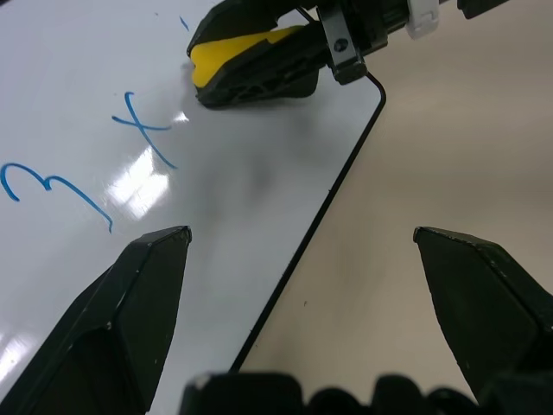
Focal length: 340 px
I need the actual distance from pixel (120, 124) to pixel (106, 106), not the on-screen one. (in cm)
1.2 centimeters
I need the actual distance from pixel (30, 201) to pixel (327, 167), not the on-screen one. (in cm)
16.6 centimeters
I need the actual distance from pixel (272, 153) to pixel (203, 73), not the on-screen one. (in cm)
6.1 centimeters
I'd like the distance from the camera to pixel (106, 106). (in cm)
18.1 centimeters
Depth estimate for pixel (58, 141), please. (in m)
0.167 meters
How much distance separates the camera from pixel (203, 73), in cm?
18.1 centimeters
